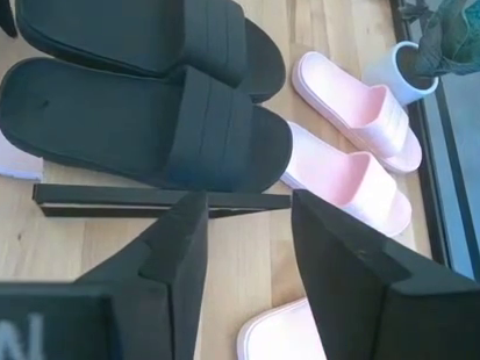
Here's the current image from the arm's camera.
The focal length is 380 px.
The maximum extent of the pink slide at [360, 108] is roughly 255 millimeters.
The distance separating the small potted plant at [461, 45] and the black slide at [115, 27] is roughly 464 millimeters.
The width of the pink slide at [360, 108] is 100 millimeters.
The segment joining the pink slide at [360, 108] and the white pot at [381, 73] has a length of 77 millimeters.
